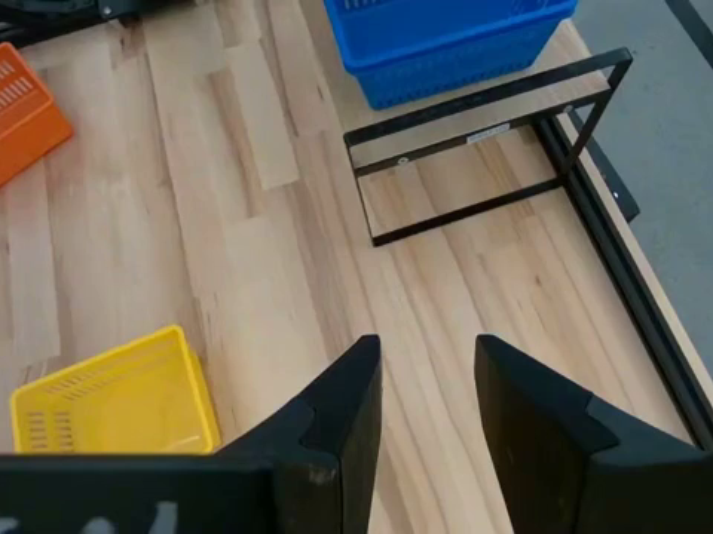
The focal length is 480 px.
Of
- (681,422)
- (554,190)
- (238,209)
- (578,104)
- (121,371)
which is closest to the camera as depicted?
(578,104)

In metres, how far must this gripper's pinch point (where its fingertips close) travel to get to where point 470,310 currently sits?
0.355

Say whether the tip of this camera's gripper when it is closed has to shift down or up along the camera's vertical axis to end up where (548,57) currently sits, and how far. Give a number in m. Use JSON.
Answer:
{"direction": "up", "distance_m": 0.185}

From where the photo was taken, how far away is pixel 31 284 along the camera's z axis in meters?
0.520

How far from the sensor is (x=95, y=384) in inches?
17.78

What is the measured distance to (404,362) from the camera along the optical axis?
443mm

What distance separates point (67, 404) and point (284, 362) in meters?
0.202

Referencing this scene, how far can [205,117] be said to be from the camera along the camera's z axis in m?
0.563

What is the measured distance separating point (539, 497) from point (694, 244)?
1484 mm

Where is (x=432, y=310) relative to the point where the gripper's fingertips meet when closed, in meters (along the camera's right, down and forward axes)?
(0.056, 0.022, 0.348)

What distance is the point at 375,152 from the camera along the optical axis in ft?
1.123

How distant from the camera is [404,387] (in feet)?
1.430

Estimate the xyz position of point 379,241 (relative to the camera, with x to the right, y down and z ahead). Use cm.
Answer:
(2.4, -2.6, 48.3)

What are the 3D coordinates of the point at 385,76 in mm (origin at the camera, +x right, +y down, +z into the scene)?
(20, -126, 319)

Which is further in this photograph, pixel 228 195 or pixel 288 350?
pixel 228 195

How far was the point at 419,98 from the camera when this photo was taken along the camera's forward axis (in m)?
0.359

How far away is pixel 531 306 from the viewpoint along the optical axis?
17.51 inches

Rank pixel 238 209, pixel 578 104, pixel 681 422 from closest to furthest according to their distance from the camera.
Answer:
pixel 578 104, pixel 681 422, pixel 238 209

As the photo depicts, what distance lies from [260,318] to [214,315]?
0.047 meters

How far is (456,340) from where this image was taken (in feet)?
1.455

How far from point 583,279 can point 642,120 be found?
4.034ft

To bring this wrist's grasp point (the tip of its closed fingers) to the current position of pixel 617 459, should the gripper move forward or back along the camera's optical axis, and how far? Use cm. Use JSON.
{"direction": "back", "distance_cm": 5.4}

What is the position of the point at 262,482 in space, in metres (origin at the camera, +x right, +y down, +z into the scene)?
(-0.007, 0.016, 0.035)

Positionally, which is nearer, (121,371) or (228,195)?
(121,371)

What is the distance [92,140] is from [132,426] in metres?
0.331

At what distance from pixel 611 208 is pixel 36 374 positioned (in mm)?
584
